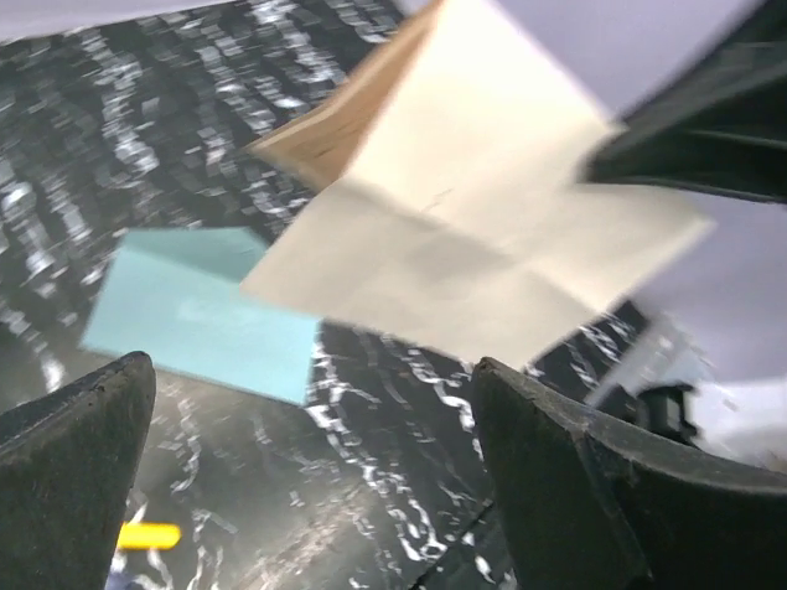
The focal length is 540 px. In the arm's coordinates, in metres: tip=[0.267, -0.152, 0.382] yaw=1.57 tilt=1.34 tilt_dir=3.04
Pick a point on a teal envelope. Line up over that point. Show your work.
Teal envelope: pixel (172, 311)
Where the gripper would land: (149, 488)
Offset right in the image ≈ 0.002 m
Offset up in the image ≈ 0.164 m
Image right, in the arm's axes = (cos(yaw), sin(yaw)) = (cos(1.57), sin(1.57)) = (0.001, 1.000)
Image up, in the arm's axes = (-sin(yaw), cos(yaw)) = (-1.000, 0.001)
Move = offset right × image right + offset up × image up = 0.002 × (0.001, 1.000) + 0.164 × (-1.000, 0.001) = (-0.164, 0.002) m
New position = tip + move = (0.267, -0.152) + (-0.164, 0.002) = (0.103, -0.150) m
Distance to move = √((-0.164)² + 0.002²) = 0.164 m
Lined up before the move (within 0.02 m)? 0.164 ≥ 0.02, so no
